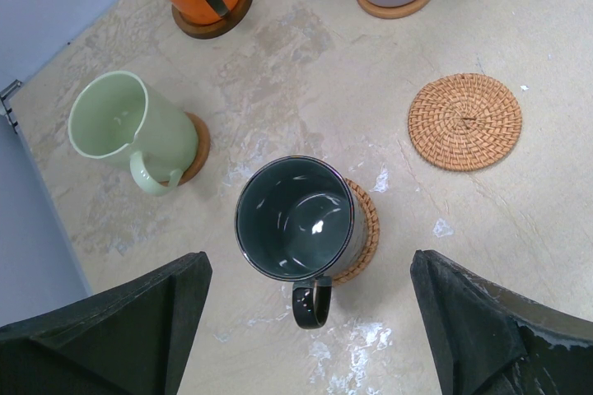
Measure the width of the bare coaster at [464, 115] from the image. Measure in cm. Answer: Around 9.9cm across.
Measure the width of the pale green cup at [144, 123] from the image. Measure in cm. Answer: Around 7.8cm across.
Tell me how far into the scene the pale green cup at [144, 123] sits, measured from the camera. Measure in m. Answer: Roughly 0.308m.
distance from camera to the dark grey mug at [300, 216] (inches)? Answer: Its depth is about 13.1in.
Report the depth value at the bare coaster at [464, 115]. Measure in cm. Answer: Depth: 32.5cm.
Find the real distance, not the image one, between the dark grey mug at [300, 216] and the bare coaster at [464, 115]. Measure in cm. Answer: The distance is about 17.9cm.
